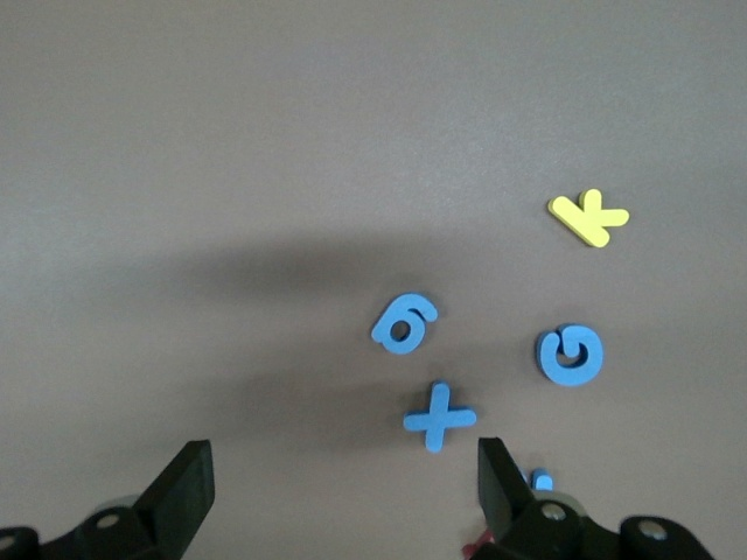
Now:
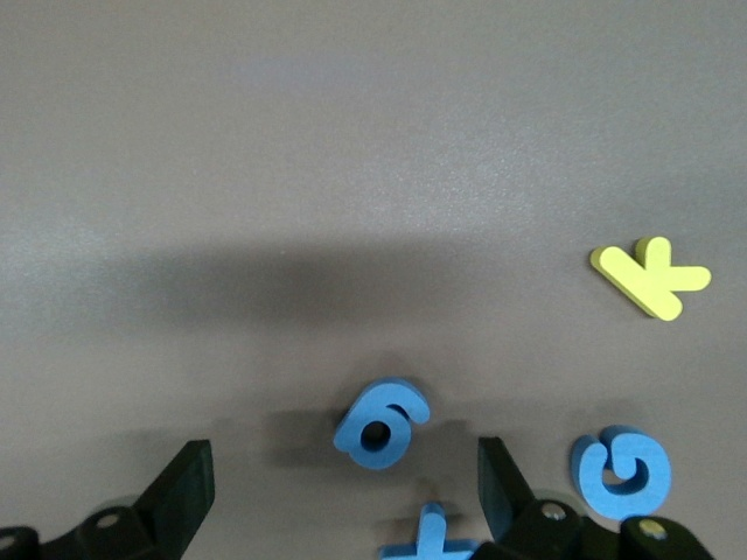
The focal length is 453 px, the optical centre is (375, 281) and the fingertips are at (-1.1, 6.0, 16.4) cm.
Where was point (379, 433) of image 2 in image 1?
[403, 329]
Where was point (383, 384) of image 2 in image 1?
[405, 295]
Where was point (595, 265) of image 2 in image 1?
[551, 210]
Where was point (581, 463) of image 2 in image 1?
[542, 347]
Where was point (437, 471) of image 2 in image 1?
[442, 358]
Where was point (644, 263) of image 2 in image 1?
[583, 207]
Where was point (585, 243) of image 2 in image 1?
[544, 195]
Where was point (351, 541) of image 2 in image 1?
[384, 409]
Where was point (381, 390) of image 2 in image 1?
[404, 298]
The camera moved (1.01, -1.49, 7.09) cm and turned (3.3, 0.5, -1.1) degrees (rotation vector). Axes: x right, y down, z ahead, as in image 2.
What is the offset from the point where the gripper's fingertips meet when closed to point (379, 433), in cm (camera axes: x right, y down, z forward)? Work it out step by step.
In image 1: (403, 329)
Lens distortion: small
Without the rotation = (403, 329) rotated by (-3.3, -0.5, 1.1) degrees = (398, 356)
Disparity in y = 356 - 433 = -77 px
Pixels from centre = 356 - 281 = 75 px
Depth = (focal length * move down - pixels from centre * move ahead) / disparity = (453 * (-1.49) - 75 * 7.09) / (-77) = (-674.97 - 531.75) / (-77) = -1206.72 / (-77) = 15.7 cm
Right of the camera = (x - centre x) * depth / focal length = (379 - 375) * 15.7 / 453 = 0.1 cm
Down from the camera = (y - centre y) * depth / focal length = (433 - 281) * 15.7 / 453 = 5.3 cm
From the fingertips = (right, down, depth) - fingertips = (0.1, 5.3, 15.7) - (-1.1, 6.0, 16.4) = (1.2, -0.7, -0.7) cm
Between the fingers? yes
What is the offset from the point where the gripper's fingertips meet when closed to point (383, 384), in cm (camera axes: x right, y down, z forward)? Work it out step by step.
In image 1: (405, 295)
Lens distortion: small
Without the rotation = (405, 295) rotated by (-3.3, -0.5, 1.1) degrees = (401, 322)
Disparity in y = 322 - 384 = -62 px
Pixels from centre = 322 - 281 = 41 px
Depth = (focal length * move down - pixels from centre * move ahead) / disparity = (453 * (-1.49) - 41 * 7.09) / (-62) = (-674.97 - 290.69) / (-62) = -965.66 / (-62) = 15.6 cm
Right of the camera = (x - centre x) * depth / focal length = (383 - 375) * 15.6 / 453 = 0.3 cm
Down from the camera = (y - centre y) * depth / focal length = (384 - 281) * 15.6 / 453 = 3.5 cm
From the fingertips = (right, down, depth) - fingertips = (0.3, 3.5, 15.6) - (-1.1, 6.0, 16.4) = (1.4, -2.5, -0.8) cm
Between the fingers? no
